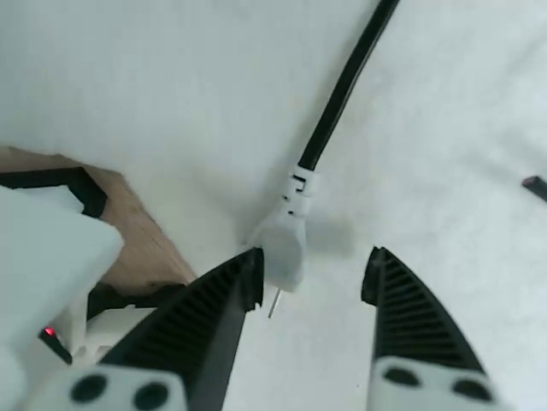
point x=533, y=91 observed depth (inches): 4.2
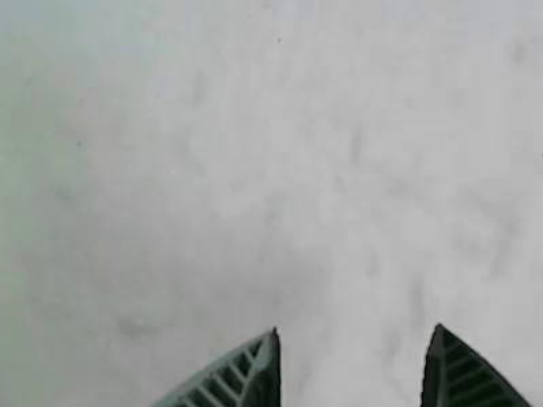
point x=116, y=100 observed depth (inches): 7.7
